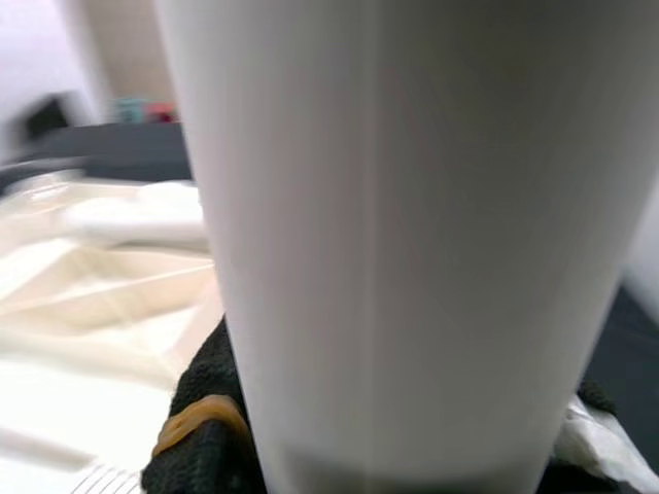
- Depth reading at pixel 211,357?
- 69 mm.
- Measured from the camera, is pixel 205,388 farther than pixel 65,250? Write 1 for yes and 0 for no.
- 0
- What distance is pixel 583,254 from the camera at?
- 49 mm.
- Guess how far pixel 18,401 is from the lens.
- 204 mm.
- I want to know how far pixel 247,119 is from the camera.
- 45 mm.
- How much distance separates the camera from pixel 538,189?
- 43 mm.
